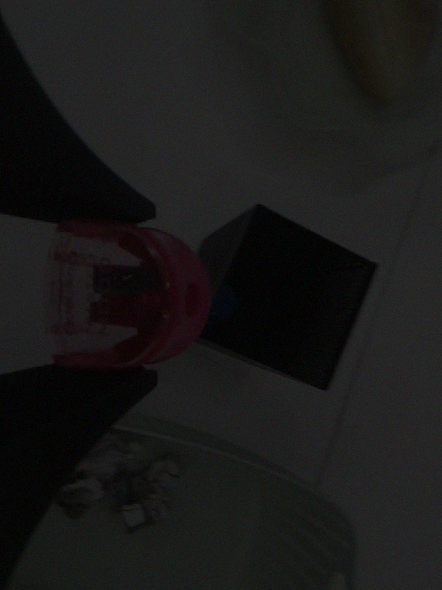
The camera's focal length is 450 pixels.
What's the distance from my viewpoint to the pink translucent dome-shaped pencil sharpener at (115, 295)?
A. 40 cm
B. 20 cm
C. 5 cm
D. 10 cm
D
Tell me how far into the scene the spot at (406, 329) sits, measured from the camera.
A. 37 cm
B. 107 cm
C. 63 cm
A
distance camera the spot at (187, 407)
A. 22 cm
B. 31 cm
B
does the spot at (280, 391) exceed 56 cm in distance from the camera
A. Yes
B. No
B
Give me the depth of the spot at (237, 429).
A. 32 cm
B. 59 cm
A
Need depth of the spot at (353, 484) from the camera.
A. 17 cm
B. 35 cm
B
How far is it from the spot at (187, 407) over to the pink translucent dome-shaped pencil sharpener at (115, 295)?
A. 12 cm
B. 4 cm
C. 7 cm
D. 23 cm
D
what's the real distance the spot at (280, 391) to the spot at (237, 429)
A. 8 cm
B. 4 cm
B
